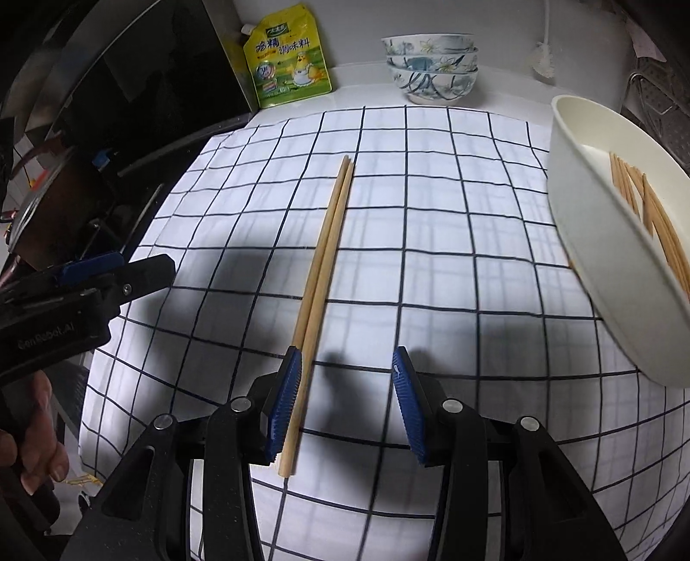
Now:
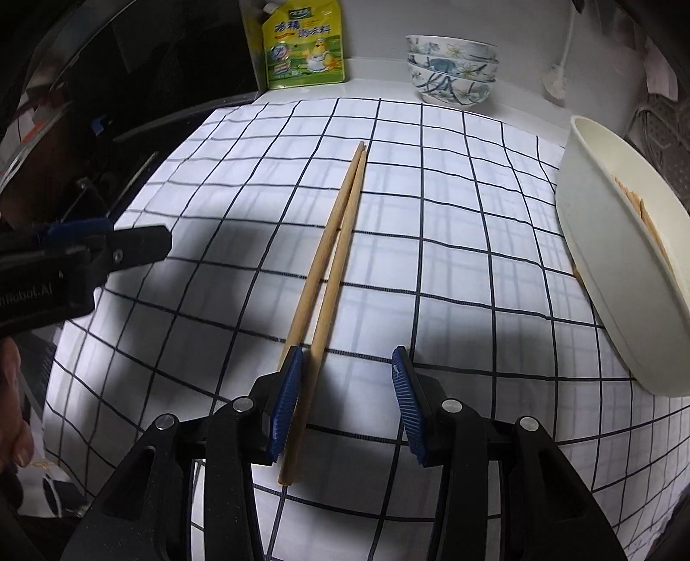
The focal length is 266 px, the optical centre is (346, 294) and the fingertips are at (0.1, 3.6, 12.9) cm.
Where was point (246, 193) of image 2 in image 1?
[243, 220]
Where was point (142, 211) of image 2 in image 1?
[153, 245]
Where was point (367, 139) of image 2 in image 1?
[353, 152]
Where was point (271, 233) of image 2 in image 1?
[267, 258]
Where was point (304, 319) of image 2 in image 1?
[300, 335]
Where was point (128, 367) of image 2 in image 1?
[153, 386]
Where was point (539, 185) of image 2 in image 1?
[531, 174]
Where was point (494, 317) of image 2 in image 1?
[479, 320]
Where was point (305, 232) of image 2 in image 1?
[296, 254]
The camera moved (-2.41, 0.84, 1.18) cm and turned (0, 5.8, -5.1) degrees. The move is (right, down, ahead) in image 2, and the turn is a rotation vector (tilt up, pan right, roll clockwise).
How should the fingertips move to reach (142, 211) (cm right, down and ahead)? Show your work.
Same point in image 1: (153, 245)
Lens distortion: too large to triangulate
Depth by eye ≈ 18.3 cm
Right of the camera ≈ -18.9 cm
Down from the camera ≈ -7.7 cm
Offset = (right, down, depth) - fingertips = (-18.9, -7.7, 18.3) - (0.1, 3.6, 12.9) = (-19.0, -11.3, 5.4) cm
Between the fingers? no
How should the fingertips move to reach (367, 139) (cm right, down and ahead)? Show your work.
Same point in image 1: (353, 152)
Lens distortion: large, but it has little effect on this depth
Without the rotation = (353, 152) rotated by (0, -5.8, 5.1) degrees = (339, 152)
Parallax in x = 339 - 367 = -28 px
Pixels from centre = 339 - 346 = -7 px
Depth = (focal length * move right - pixels from centre * move ahead) / parallax = (266 * (-2.41) - (-7) * 1.18) / (-28) = (-641.06 - (-8.26)) / (-28) = -632.8 / (-28) = 22.6 cm
Right of the camera ≈ 2.1 cm
Down from the camera ≈ -15.0 cm
Offset = (right, down, depth) - fingertips = (2.1, -15.0, 22.6) - (0.1, 3.6, 12.9) = (2.0, -18.6, 9.7) cm
Between the fingers? no
